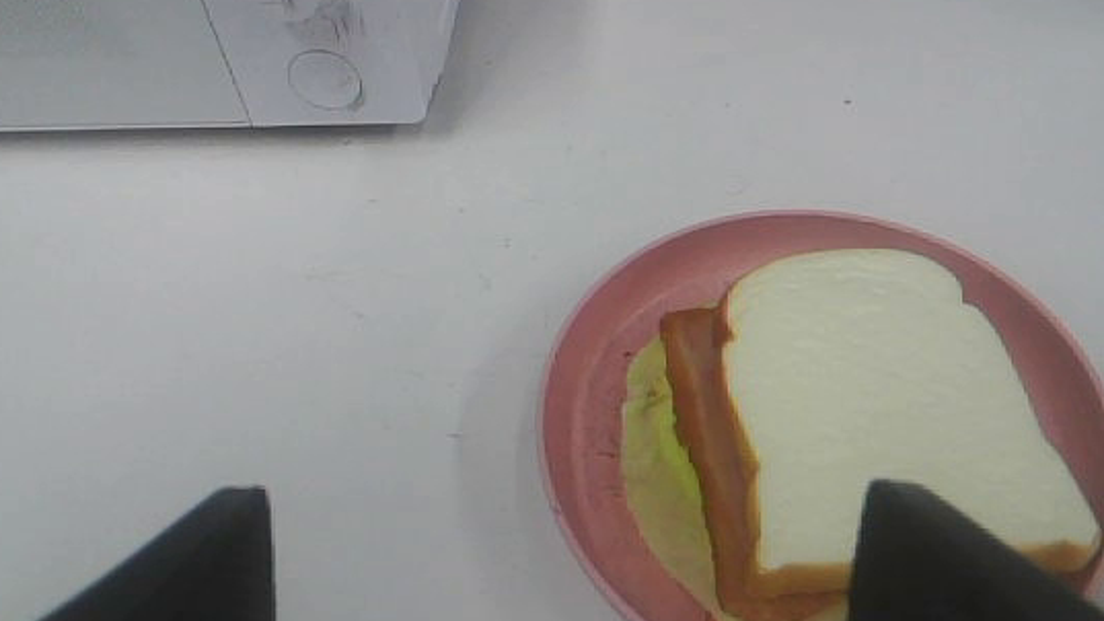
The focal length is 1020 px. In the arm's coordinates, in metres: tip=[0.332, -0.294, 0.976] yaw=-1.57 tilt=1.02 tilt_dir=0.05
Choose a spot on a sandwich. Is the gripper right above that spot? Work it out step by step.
Sandwich: pixel (841, 371)
Going straight down, the gripper lands: below the image
Gap right in the image ≈ 0.089 m
Gap up in the image ≈ 0.148 m
Image right, in the arm's axes = (cos(yaw), sin(yaw)) = (cos(-1.57), sin(-1.57)) = (0.001, -1.000)
Image up, in the arm's axes = (-sin(yaw), cos(yaw)) = (1.000, 0.001)
Move = gap right * image right + gap up * image up = 0.089 * (0.001, -1.000) + 0.148 * (1.000, 0.001) = (0.148, -0.089) m
Goal = tip + move = (0.332, -0.294) + (0.148, -0.089) = (0.480, -0.383) m
Length of the move = sqrt(0.148^2 + (-0.089)^2) = 0.173 m
Lined up (within 0.02 m)? 0.173 >= 0.02, so no
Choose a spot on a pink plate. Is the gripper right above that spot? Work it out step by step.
Pink plate: pixel (687, 270)
Going straight down, the gripper lands: below the image
Gap right in the image ≈ 0.043 m
Gap up in the image ≈ 0.231 m
Image right, in the arm's axes = (cos(yaw), sin(yaw)) = (cos(-1.57), sin(-1.57)) = (0.001, -1.000)
Image up, in the arm's axes = (-sin(yaw), cos(yaw)) = (1.000, 0.001)
Move = gap right * image right + gap up * image up = 0.043 * (0.001, -1.000) + 0.231 * (1.000, 0.001) = (0.231, -0.043) m
Goal = tip + move = (0.332, -0.294) + (0.231, -0.043) = (0.563, -0.337) m
Length of the move = sqrt(0.231^2 + (-0.043)^2) = 0.235 m
Lined up (within 0.02 m)? 0.235 >= 0.02, so no
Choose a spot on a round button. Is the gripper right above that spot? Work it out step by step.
Round button: pixel (325, 79)
Going straight down, the gripper lands: below the image
Gap right in the image ≈ -0.127 m
Gap up in the image ≈ 0.344 m
Image right, in the arm's axes = (cos(yaw), sin(yaw)) = (cos(-1.57), sin(-1.57)) = (0.001, -1.000)
Image up, in the arm's axes = (-sin(yaw), cos(yaw)) = (1.000, 0.001)
Move = gap right * image right + gap up * image up = -0.127 * (0.001, -1.000) + 0.344 * (1.000, 0.001) = (0.344, 0.127) m
Goal = tip + move = (0.332, -0.294) + (0.344, 0.127) = (0.676, -0.167) m
Length of the move = sqrt(0.344^2 + 0.127^2) = 0.367 m
Lined up (within 0.02 m)? 0.367 >= 0.02, so no
